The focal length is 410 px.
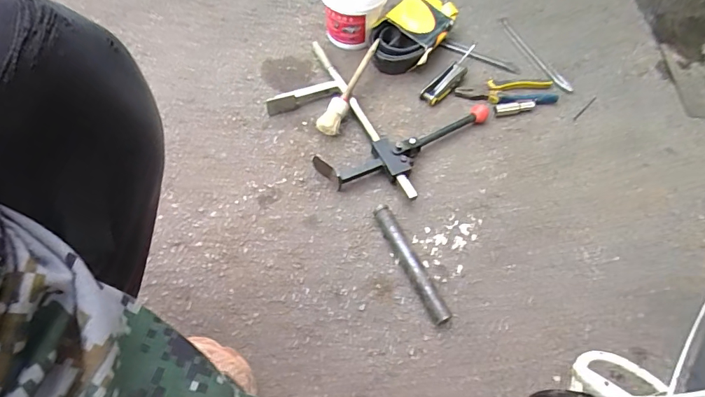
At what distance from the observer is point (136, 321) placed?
0.22m

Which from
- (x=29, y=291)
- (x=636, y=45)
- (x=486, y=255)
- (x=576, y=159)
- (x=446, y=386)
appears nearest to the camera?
(x=29, y=291)

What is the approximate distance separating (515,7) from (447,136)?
1.271 ft

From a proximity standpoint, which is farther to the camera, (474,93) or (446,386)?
(474,93)

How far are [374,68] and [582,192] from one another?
0.44 meters

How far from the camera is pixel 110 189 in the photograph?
0.22 metres

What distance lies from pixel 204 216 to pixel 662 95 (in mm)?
890

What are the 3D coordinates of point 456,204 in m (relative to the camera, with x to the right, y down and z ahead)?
(0.174, 0.010, 0.704)

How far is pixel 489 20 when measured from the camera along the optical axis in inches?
36.75

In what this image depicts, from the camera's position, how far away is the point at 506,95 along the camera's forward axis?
2.635ft

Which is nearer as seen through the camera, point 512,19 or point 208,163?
point 208,163

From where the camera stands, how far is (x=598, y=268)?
0.65 meters

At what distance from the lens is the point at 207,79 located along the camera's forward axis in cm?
80.9

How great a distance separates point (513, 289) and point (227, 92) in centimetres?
61.1

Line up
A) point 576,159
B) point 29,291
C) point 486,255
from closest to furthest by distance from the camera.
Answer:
point 29,291, point 486,255, point 576,159

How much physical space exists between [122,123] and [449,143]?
63.0cm

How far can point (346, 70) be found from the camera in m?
0.84

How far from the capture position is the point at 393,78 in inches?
32.62

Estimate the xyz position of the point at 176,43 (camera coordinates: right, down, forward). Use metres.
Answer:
(-0.359, -0.316, 0.845)

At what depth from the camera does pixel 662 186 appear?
73.0cm

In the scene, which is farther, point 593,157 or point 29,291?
point 593,157

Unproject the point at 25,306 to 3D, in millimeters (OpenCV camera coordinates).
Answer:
(-144, 47, 178)

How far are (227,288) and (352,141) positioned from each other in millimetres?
332
